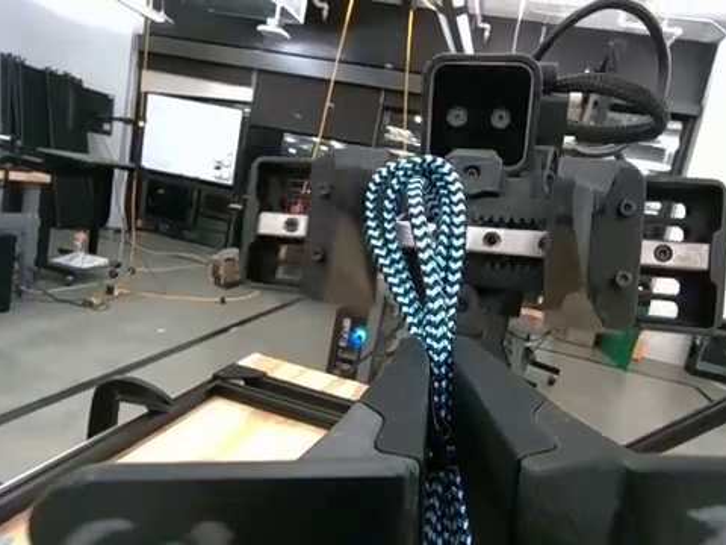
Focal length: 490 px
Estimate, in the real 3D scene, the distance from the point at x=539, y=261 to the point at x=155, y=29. around 555 cm
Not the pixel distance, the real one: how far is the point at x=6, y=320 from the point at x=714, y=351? around 541 cm
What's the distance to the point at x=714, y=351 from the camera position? around 420 cm
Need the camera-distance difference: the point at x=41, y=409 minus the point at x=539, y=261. around 192 cm
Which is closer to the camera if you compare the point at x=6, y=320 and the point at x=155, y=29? the point at x=6, y=320
